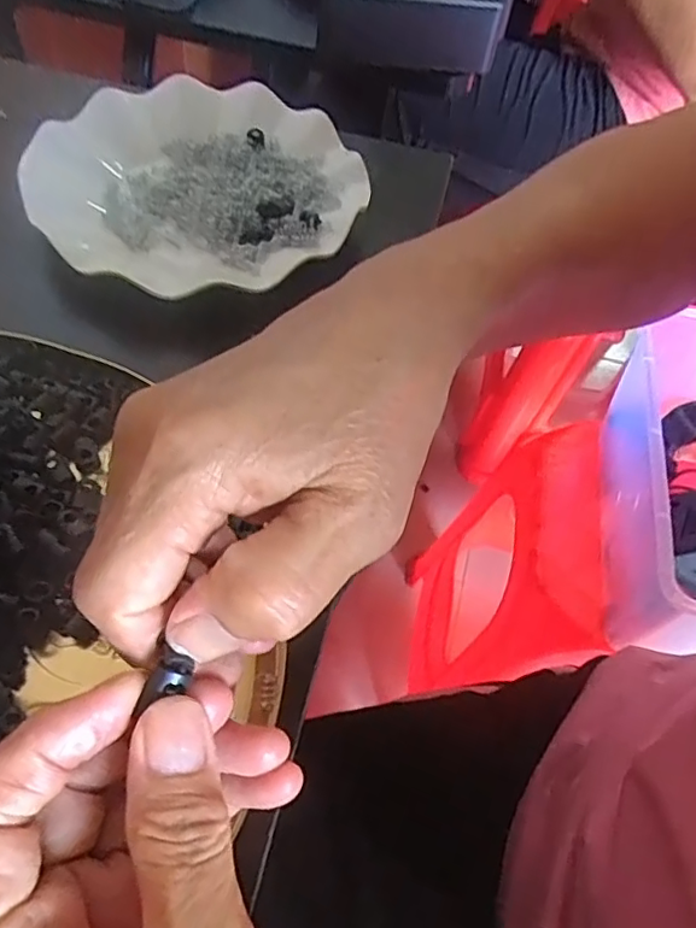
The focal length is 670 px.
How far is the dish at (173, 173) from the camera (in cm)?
39.1
